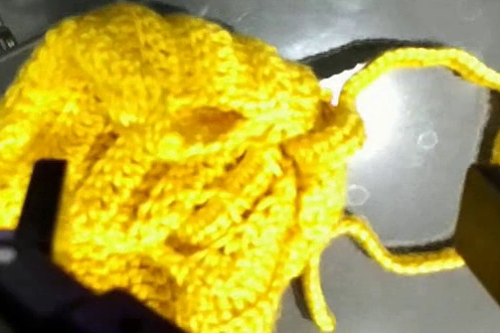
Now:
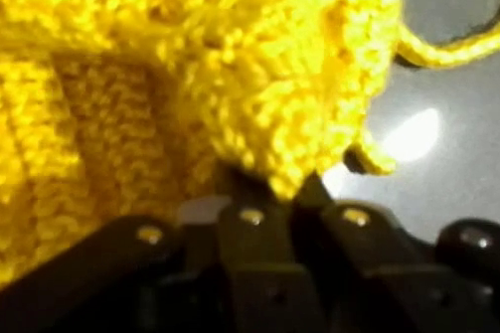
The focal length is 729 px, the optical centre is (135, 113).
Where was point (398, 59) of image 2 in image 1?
[371, 258]
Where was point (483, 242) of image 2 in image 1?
on the gripper
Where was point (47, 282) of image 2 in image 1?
on the gripper
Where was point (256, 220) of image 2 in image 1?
on the gripper
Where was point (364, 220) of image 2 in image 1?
on the gripper
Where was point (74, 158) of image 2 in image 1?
out of view
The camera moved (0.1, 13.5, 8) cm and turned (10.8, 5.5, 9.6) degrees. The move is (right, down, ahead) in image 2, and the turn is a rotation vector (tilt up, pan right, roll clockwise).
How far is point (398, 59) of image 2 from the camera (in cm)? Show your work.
In image 1: (371, 258)
Lens distortion: small
With the camera's turn undone = (371, 258) rotated by (-10.8, -5.5, -9.6) degrees = (339, 364)
Disparity in y = 364 − 59 = 305 px
Pixels from centre = 364 − 113 = 251 px
Depth = (focal length × move down − pixels from centre × move ahead) ÷ disparity = (729 × 13.5 − 251 × 8) ÷ 305 = (9841.5 − 2008) ÷ 305 = 7833.5 ÷ 305 = 25.7 cm
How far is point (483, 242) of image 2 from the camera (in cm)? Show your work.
In image 1: it moves with the camera, so can't triangulate
Depth ≈ 11.9 cm
